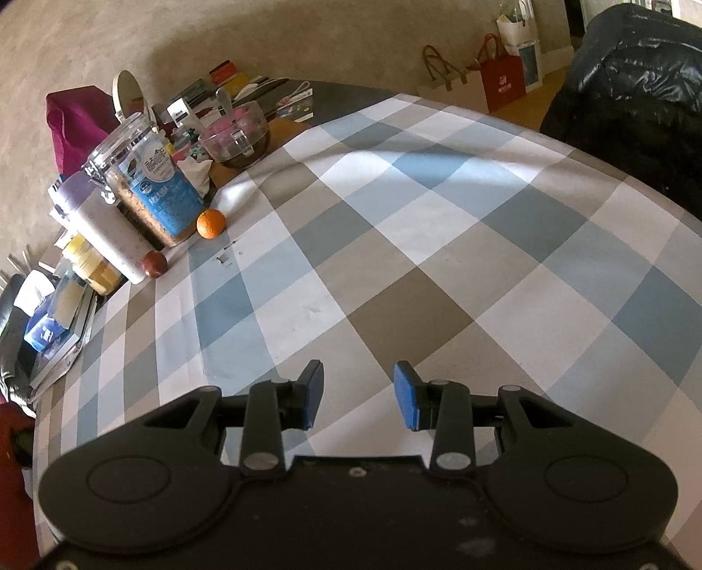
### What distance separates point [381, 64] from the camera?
approx. 138.9 centimeters

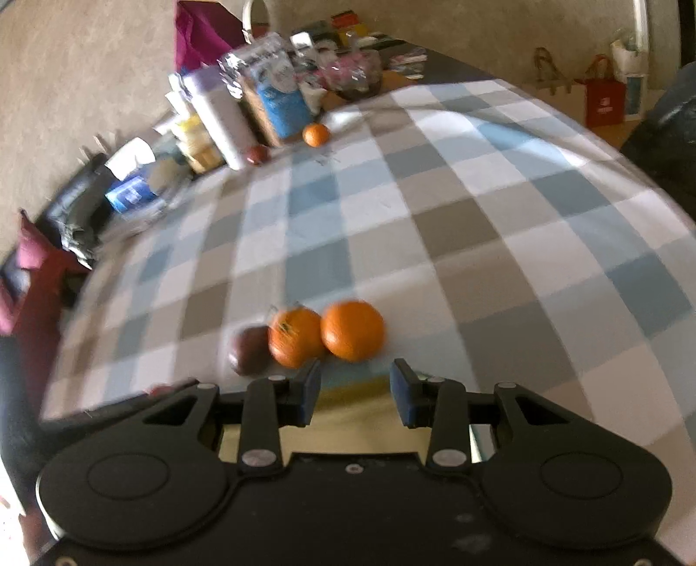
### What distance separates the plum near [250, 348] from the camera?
approx. 21.7 centimeters

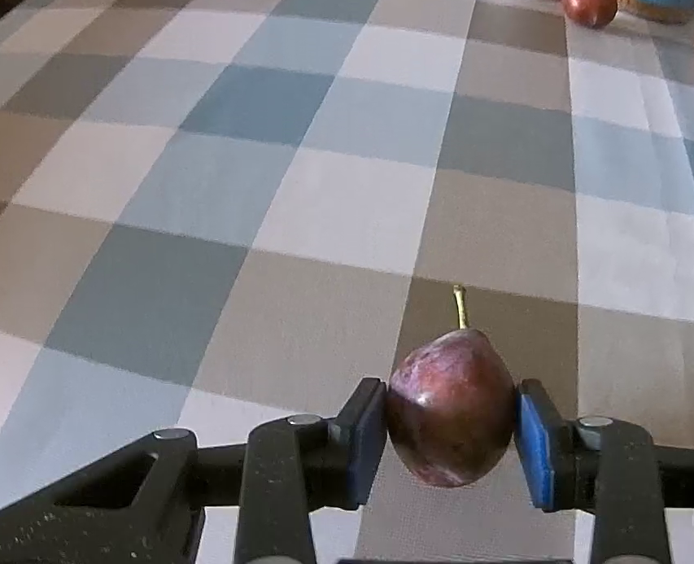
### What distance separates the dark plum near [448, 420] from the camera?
approx. 12.9 centimeters

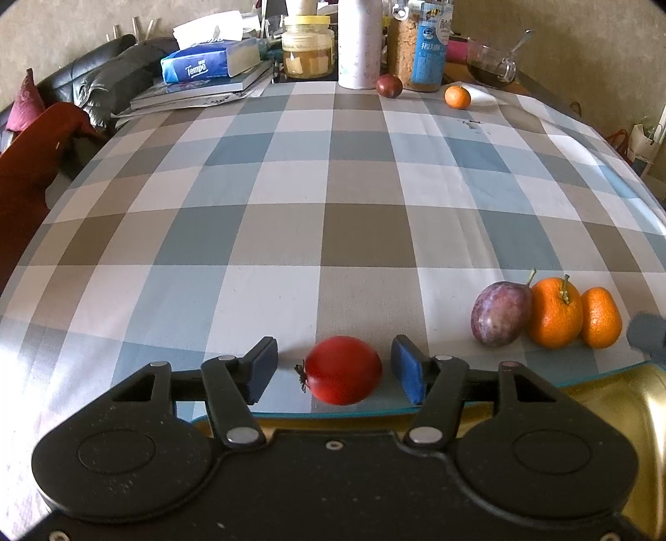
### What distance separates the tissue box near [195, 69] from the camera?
approx. 40.6 centimeters

